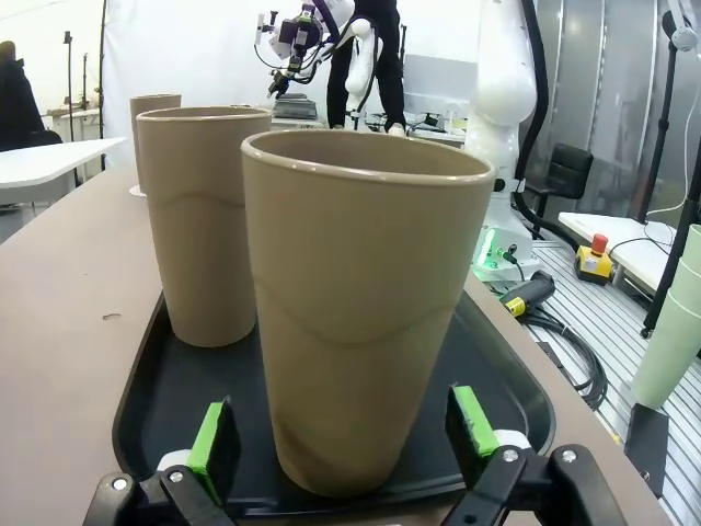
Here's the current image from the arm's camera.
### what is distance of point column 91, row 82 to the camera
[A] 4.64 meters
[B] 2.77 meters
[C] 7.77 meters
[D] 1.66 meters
B

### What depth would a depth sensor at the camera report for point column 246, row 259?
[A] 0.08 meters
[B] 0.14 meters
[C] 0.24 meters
C

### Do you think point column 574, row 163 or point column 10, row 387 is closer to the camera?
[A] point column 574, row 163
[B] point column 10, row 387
B

